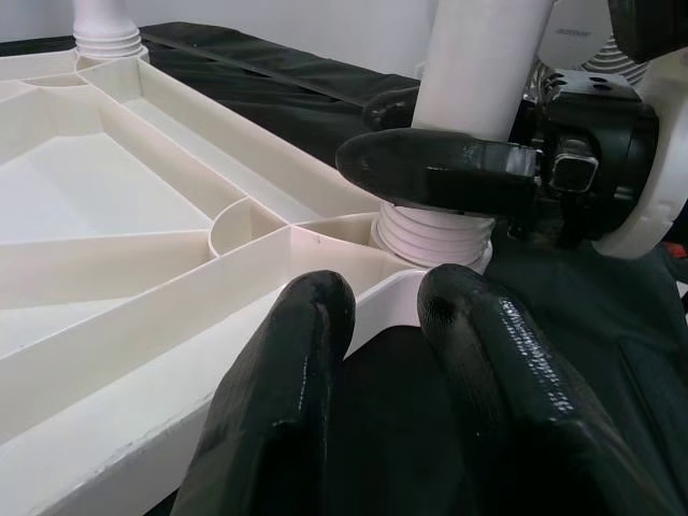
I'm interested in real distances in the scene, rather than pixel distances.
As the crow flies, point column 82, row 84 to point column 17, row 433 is 9.6 in.
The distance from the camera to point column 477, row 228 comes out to 6.7 in.
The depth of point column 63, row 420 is 5.6 in.
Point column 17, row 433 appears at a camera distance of 5.4 in.
